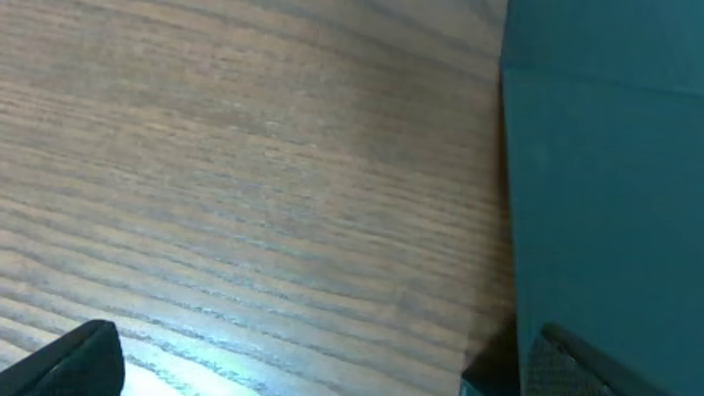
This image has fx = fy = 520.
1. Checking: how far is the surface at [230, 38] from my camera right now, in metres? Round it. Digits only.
0.27
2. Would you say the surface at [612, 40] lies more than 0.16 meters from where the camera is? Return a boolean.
True
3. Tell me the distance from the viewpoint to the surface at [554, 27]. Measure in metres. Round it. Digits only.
0.28
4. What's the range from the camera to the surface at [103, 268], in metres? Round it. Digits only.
0.26
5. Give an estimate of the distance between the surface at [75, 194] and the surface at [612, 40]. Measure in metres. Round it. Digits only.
0.30
